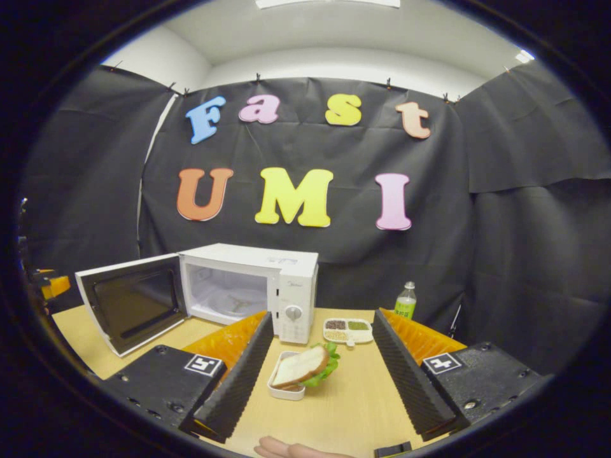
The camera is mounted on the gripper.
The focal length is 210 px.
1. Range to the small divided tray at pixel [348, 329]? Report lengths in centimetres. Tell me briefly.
56.1cm from the camera.
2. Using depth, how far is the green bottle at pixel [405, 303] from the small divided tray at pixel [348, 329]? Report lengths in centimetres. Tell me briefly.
20.5cm or so.
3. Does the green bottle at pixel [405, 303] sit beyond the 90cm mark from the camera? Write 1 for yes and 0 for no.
0
